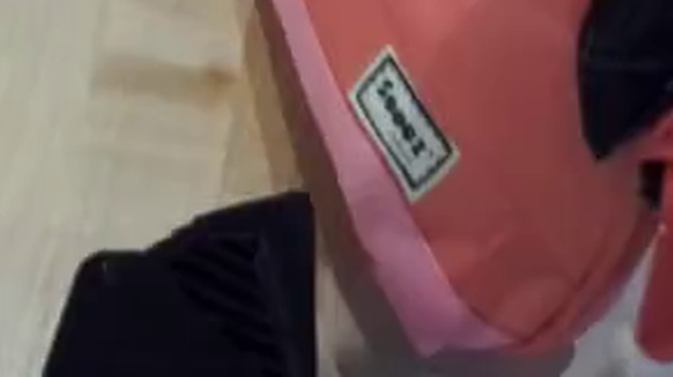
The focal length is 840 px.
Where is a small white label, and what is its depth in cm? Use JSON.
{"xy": [408, 137], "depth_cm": 23.1}
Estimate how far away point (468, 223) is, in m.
0.219
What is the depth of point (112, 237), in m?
0.244
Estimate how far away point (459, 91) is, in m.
0.225
